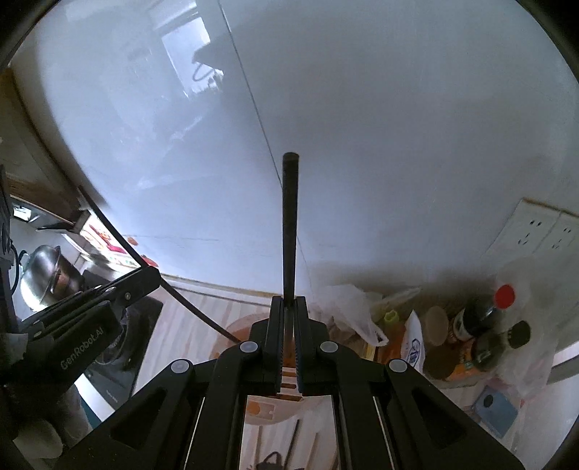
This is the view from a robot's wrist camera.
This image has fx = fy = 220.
(1) whats closer to the camera the white plastic bag near (347, 307) or the point at (333, 369)
Answer in JSON.
Solution: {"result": "point at (333, 369)"}
(2) I'd like the distance from the camera to the white wall near (398, 144). (in metres) Answer in JSON.
Solution: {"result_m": 0.170}
(3) Quick one: depth of the point at (276, 101) (metres)? Answer in JSON.
Solution: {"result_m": 0.163}
